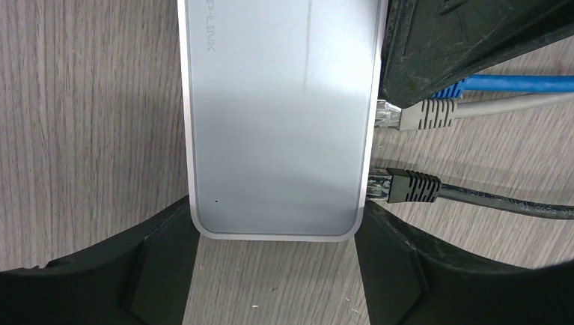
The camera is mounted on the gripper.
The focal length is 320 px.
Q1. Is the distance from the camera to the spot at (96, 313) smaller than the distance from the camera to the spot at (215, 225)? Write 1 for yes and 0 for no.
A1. 1

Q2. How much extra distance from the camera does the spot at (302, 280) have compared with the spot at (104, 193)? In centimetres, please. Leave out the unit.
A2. 2.2

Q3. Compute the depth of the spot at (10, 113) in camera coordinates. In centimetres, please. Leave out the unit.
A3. 13.3

